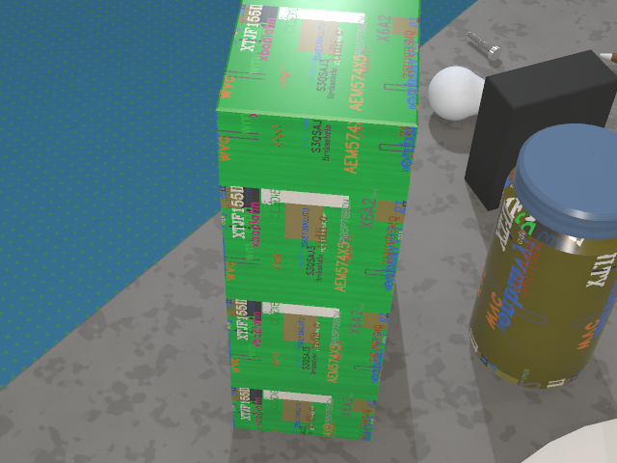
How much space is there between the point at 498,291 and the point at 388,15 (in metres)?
0.150

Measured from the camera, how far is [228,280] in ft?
1.197

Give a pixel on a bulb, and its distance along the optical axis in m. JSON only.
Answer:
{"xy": [455, 93], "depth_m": 0.571}

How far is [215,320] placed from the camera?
19.21 inches

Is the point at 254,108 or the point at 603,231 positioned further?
the point at 603,231

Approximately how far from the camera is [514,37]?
0.654 metres

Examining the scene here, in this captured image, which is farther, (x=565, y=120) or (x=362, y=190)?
(x=565, y=120)

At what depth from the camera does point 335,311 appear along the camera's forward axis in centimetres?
37.3

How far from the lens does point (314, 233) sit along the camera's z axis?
0.341 meters

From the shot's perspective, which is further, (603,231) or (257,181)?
(603,231)

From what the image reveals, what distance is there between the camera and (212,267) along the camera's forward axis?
511 millimetres

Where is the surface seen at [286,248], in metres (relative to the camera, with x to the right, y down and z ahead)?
(-0.008, 0.006, 0.348)

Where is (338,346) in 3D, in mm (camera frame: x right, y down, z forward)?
(12, 47, 391)

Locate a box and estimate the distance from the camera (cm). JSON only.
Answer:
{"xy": [314, 204], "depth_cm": 33.0}

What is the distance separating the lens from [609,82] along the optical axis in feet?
1.651

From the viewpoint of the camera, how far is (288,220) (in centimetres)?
33.7

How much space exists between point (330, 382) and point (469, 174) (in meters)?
0.191

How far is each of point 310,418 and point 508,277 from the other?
0.355 feet

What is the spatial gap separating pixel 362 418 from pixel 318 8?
187mm
